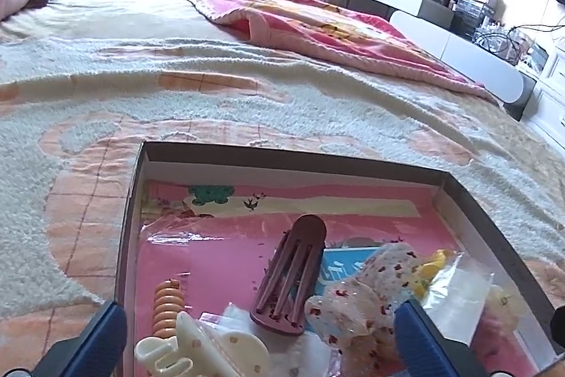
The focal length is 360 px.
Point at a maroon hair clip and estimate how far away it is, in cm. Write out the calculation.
Pixel: (292, 274)
Edge pixels: (268, 266), (317, 280)
Apparent size = sqrt((317 - 268)^2 + (280 - 266)^2) = 51 px
Physical size: about 3.2 cm
Distance = focal length * physical size / apparent size = 360 * 3.2 / 51 = 22.6 cm
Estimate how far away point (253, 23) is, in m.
0.631
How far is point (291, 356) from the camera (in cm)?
17.5
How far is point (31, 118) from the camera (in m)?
0.332
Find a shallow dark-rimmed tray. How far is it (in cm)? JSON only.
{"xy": [473, 216], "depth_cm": 30.5}
